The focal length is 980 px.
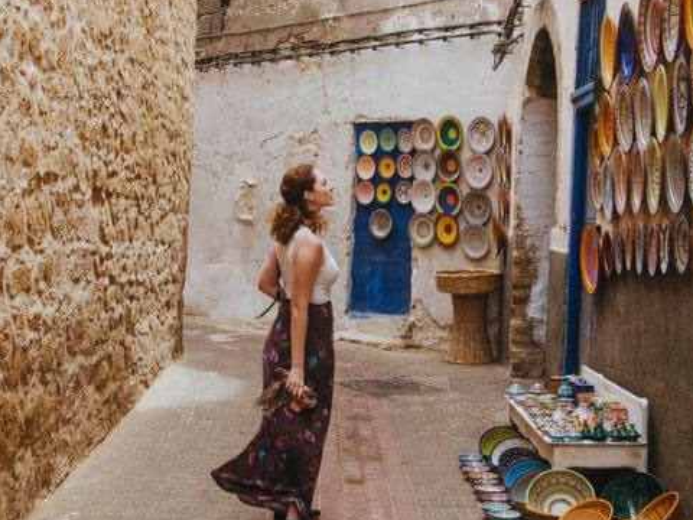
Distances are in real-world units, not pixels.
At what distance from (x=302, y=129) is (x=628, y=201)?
7232 mm

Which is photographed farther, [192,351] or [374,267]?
[374,267]

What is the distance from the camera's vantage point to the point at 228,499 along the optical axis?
4703 millimetres

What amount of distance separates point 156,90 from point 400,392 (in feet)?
10.2

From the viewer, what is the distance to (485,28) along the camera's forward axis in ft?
34.9

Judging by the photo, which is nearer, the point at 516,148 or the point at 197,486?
the point at 197,486

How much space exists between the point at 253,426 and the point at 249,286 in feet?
20.8

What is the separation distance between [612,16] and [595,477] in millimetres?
2724

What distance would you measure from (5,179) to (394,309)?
792 centimetres

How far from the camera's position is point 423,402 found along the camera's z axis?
760 centimetres

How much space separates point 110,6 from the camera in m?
5.40

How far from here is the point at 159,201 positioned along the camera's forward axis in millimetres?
7315

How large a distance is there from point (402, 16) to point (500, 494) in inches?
298

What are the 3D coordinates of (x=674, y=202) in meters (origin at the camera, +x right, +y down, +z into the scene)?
(1.47, -0.25, 4.43)

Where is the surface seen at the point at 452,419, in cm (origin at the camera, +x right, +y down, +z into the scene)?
(75, 113, 694)

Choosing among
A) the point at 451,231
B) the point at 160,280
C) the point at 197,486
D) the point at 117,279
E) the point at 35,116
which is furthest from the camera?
the point at 451,231

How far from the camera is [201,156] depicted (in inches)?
511

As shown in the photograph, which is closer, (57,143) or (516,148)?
(57,143)

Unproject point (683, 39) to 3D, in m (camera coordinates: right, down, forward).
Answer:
(1.49, -0.97, 4.40)

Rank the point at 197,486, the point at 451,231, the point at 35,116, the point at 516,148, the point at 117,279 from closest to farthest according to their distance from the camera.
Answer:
the point at 35,116
the point at 197,486
the point at 117,279
the point at 516,148
the point at 451,231

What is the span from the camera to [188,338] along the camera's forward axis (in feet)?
35.3

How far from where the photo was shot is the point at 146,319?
23.0 feet

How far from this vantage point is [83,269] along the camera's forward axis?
199 inches
